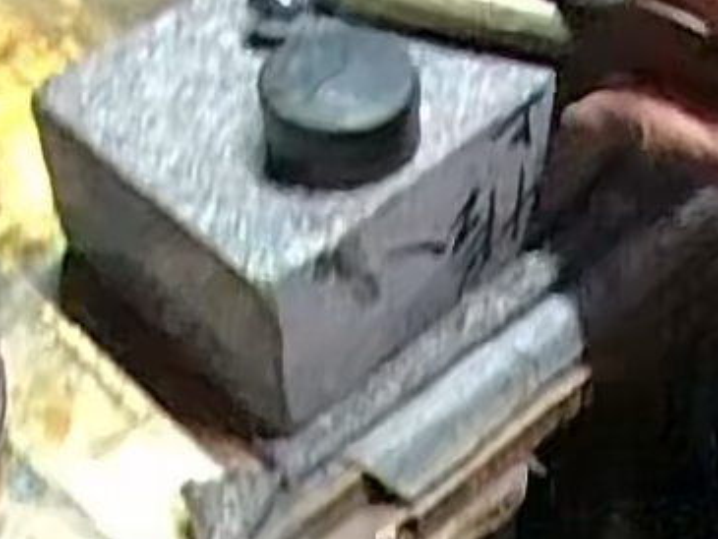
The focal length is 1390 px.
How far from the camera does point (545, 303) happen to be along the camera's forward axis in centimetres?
38.7

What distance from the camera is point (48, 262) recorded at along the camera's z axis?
402 millimetres

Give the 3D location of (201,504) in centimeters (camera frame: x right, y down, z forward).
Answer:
(-3.6, 5.6, 33.3)

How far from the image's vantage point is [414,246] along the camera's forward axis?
351 millimetres

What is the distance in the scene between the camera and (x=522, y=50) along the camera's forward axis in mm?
361

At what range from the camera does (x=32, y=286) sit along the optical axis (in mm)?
399

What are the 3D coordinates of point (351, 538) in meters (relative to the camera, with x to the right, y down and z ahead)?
(-0.001, 0.069, 0.358)

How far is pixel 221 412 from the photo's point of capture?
0.367m

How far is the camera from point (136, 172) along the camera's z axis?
34.3 centimetres

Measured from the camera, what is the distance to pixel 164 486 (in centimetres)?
34.9

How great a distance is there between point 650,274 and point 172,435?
162mm

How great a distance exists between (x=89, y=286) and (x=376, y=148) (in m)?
0.110

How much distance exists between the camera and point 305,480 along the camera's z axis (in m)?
0.354

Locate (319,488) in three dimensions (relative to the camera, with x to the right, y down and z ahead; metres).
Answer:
(-0.009, 0.056, 0.355)

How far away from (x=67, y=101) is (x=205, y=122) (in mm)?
36
